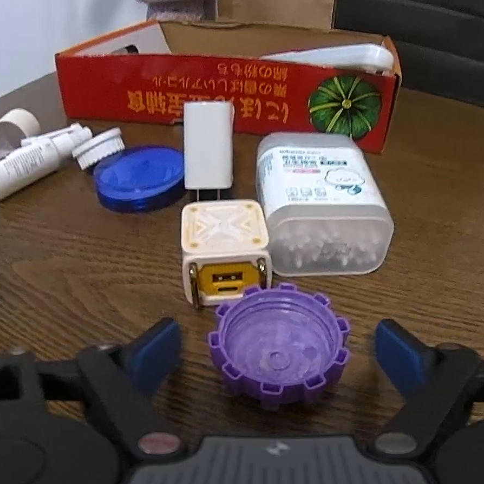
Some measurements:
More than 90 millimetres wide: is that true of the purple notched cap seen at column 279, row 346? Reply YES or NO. NO
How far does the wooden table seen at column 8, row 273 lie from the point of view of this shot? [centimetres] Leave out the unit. 19.1
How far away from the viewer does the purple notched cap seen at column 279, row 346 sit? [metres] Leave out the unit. 0.142
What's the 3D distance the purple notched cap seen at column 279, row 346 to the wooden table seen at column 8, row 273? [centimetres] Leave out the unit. 16.3
